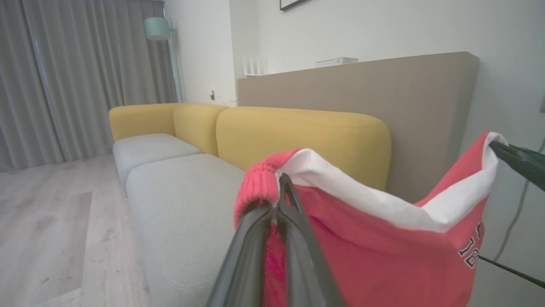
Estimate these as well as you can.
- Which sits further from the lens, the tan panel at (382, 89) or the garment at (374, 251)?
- The tan panel.
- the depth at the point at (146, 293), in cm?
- 83 cm.
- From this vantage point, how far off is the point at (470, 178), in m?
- 0.18 m.
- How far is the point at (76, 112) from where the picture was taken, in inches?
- 102 in.
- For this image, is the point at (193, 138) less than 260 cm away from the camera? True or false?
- True.
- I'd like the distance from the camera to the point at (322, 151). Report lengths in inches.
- 30 in.
